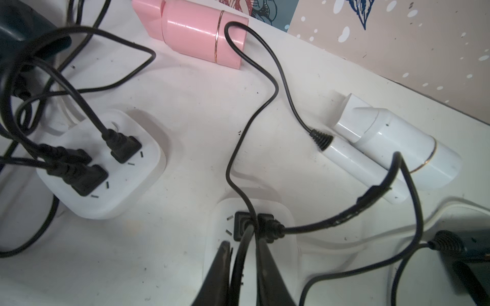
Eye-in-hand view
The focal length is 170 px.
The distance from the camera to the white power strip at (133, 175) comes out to eighteen centimetres.
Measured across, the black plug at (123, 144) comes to two centimetres.
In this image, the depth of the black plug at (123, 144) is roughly seventeen centimetres.
